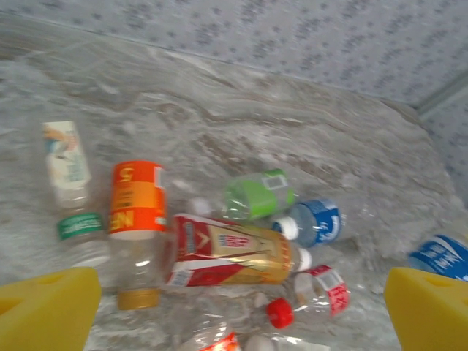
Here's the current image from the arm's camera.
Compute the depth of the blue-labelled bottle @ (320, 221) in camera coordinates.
Estimated at 37.8 cm.
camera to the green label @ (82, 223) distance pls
27.4 cm.
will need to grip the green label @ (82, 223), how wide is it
1.8 cm wide.
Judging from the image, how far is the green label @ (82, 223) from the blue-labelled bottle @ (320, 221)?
My estimate is 28.0 cm.
